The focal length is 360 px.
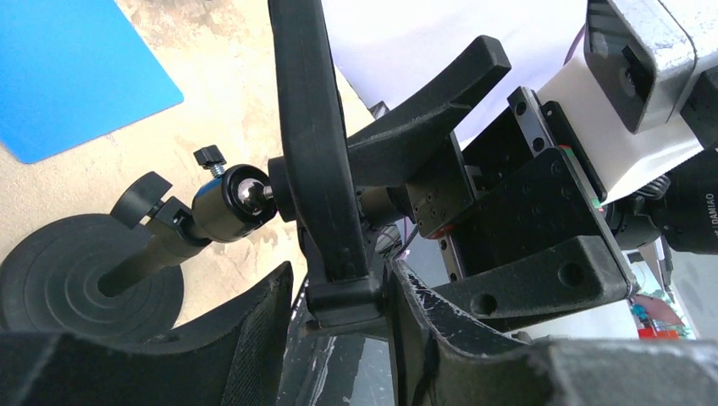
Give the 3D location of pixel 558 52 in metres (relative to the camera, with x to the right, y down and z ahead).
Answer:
(0.335, -0.265, 0.623)

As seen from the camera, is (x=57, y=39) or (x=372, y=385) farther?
(x=372, y=385)

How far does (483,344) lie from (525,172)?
102 mm

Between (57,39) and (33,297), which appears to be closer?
(33,297)

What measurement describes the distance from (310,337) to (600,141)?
1.119 ft

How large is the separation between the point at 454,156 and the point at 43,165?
0.946ft

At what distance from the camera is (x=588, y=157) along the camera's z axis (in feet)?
0.470

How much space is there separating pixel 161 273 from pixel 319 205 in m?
0.241

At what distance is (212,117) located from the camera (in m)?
0.401

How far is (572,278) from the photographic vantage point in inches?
4.84

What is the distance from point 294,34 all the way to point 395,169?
0.127m

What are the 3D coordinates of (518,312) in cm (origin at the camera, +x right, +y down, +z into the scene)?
(5.6, 3.8, 13.1)

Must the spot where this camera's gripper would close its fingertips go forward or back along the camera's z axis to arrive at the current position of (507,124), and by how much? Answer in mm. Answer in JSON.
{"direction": "forward", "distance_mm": 30}

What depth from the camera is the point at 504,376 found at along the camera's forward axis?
4.5 cm

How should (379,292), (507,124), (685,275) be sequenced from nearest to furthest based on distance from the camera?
(379,292) < (507,124) < (685,275)

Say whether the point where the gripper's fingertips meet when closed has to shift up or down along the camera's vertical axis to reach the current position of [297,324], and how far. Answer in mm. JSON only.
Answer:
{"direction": "down", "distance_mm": 101}

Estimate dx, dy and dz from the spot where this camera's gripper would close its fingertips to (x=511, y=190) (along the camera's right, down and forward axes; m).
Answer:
(0.072, -0.032, 0.011)

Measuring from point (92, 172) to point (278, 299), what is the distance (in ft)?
0.858

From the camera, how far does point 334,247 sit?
4.26 inches

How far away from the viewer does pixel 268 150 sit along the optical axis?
0.454 metres

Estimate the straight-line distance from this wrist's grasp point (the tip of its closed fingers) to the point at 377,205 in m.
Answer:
0.378

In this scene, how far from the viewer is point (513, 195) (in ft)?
0.521

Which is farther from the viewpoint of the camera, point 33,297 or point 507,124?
point 33,297

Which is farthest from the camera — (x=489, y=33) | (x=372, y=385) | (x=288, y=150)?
(x=489, y=33)

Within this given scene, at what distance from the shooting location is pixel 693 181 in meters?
0.160

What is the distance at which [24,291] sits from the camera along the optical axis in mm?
217

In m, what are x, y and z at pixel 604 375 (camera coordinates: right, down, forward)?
(0.021, 0.015, 0.032)
